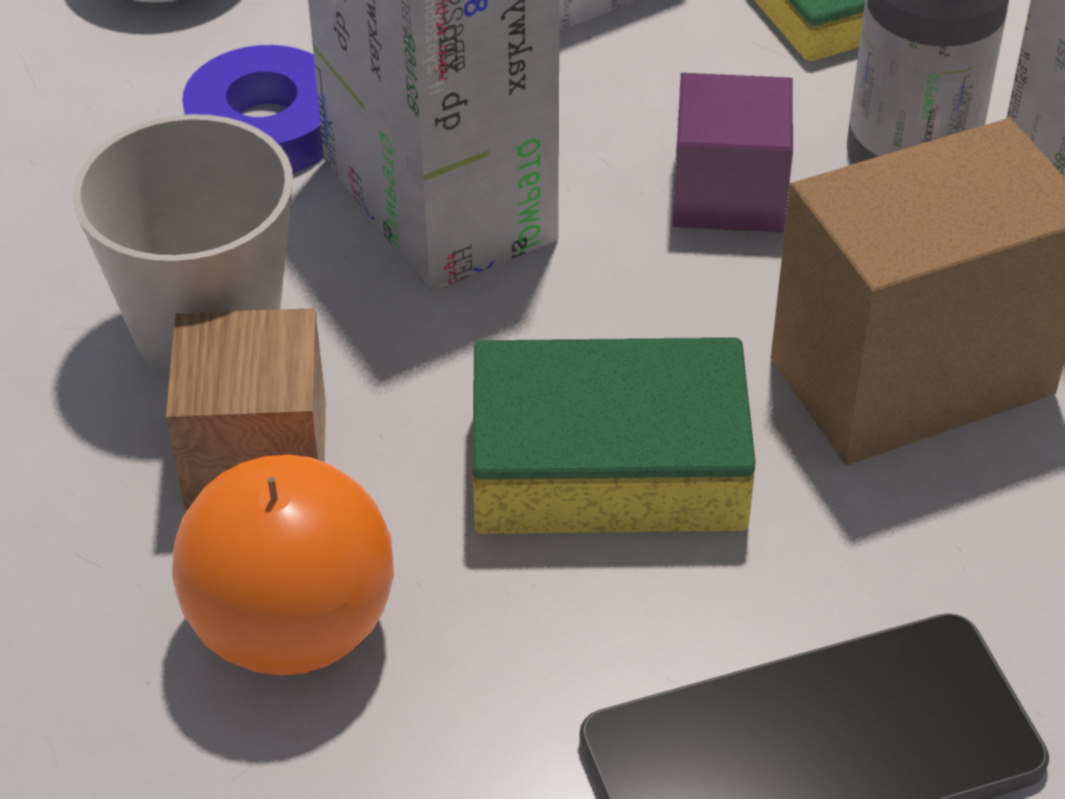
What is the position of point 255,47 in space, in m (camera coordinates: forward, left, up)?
(0.968, 0.127, 0.161)

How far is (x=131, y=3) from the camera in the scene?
102.3cm

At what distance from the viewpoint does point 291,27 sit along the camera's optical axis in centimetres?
100.9

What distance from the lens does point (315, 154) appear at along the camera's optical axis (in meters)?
0.94

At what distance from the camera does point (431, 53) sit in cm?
79.7

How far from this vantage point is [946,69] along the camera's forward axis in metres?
0.88

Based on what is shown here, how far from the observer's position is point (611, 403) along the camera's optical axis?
2.596 feet

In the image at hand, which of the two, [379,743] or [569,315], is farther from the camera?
[569,315]

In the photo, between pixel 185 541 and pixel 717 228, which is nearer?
pixel 185 541

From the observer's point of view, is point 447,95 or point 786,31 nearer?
point 447,95

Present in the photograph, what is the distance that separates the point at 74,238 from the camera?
910mm

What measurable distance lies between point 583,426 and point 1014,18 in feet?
1.20

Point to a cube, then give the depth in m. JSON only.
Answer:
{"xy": [733, 152], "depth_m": 0.878}

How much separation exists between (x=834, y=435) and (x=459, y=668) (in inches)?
6.97

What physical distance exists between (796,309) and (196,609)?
0.26m

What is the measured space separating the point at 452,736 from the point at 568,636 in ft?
0.19

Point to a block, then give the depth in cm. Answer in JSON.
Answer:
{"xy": [243, 391], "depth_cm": 77.6}

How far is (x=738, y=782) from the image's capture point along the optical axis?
2.343 ft

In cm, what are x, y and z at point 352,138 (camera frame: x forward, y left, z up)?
(89.7, 7.6, 11.0)
